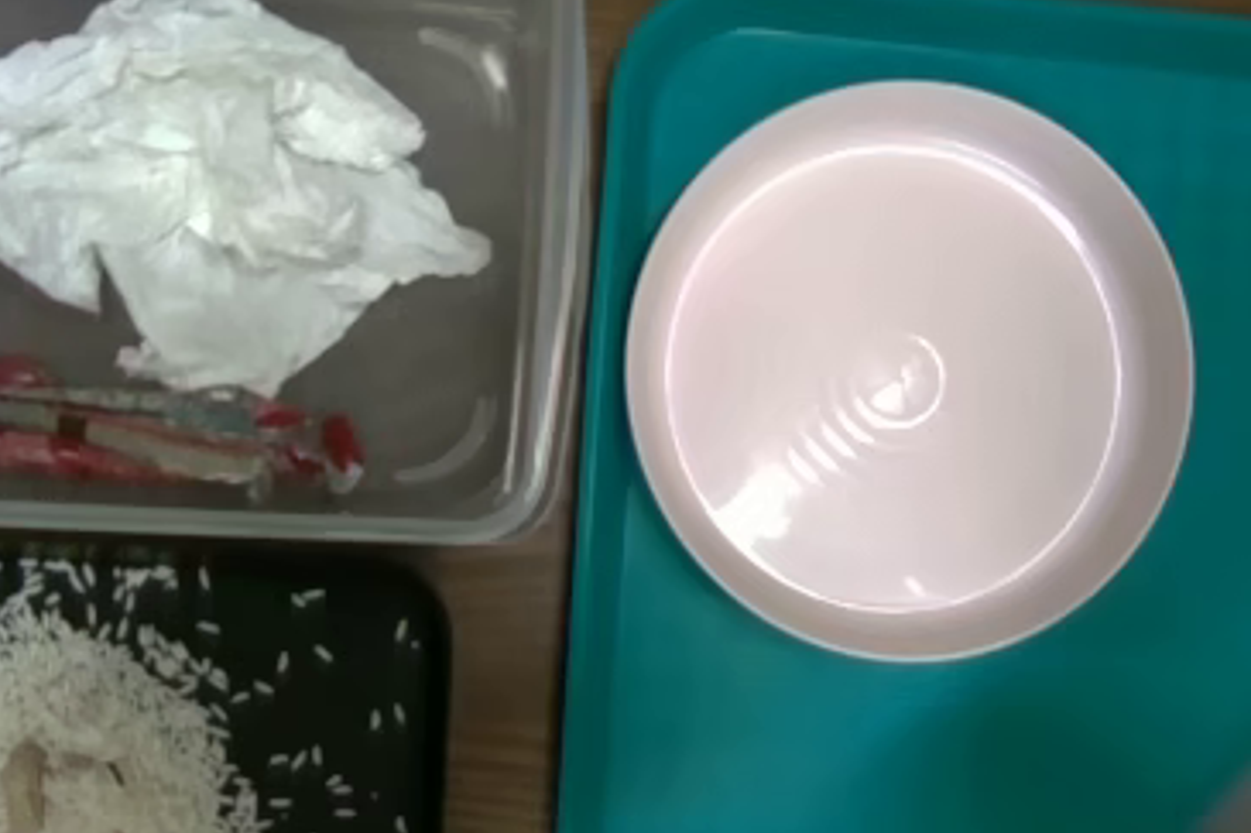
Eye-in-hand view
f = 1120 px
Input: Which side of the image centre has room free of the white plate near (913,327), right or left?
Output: Left
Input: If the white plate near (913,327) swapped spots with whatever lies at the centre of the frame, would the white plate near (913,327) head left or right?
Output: Left
